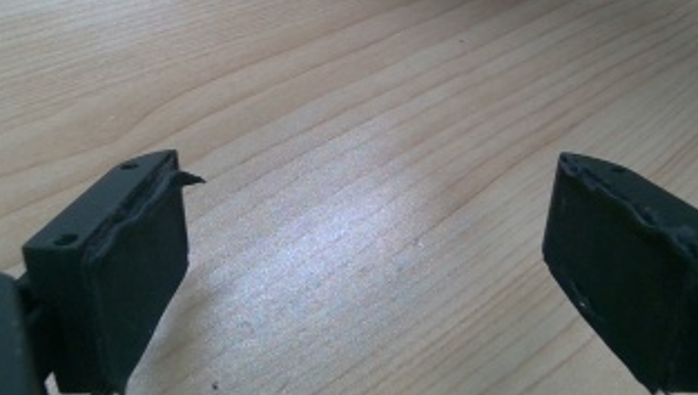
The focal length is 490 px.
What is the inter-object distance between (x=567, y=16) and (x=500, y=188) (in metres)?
0.095

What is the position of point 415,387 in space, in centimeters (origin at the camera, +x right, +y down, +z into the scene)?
(1.6, 4.4, 11.4)

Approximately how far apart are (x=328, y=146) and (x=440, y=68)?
5.4 centimetres

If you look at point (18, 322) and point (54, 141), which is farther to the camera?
point (54, 141)

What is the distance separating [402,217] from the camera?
136 millimetres

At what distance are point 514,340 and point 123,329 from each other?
9.2cm

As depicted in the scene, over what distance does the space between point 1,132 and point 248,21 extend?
8.3cm

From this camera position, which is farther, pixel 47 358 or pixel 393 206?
pixel 393 206

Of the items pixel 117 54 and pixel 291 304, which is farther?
pixel 117 54

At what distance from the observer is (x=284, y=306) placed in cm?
11.8

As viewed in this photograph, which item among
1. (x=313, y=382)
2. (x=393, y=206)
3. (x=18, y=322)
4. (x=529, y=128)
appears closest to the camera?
(x=18, y=322)

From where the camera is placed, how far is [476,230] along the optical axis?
5.43 inches

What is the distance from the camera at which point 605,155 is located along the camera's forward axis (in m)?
0.160

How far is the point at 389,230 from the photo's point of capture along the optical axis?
0.133 metres

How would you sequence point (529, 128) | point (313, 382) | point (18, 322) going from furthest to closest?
point (529, 128) → point (313, 382) → point (18, 322)

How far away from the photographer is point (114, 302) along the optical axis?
72 millimetres

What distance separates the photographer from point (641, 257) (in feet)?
0.250

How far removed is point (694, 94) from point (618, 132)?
0.044 m

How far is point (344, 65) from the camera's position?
0.530 ft

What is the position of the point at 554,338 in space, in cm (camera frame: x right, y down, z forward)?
(5.3, 3.6, 12.6)

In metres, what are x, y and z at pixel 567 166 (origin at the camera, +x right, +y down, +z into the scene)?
(0.042, -0.006, 0.094)

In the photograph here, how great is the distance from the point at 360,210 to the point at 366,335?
3.4 cm

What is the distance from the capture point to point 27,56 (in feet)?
0.469
